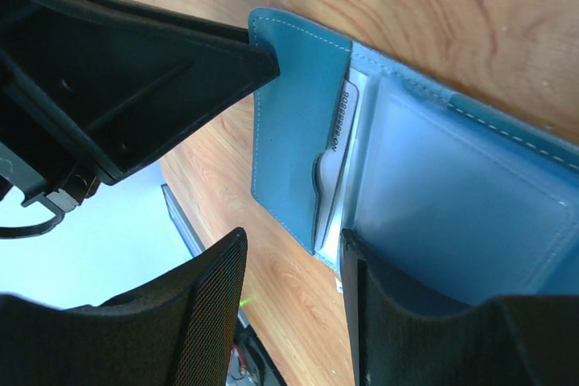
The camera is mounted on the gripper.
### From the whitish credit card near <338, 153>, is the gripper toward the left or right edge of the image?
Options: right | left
left

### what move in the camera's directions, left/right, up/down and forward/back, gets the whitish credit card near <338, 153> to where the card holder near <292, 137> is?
left by 19 mm, up by 10 mm, forward by 22 mm

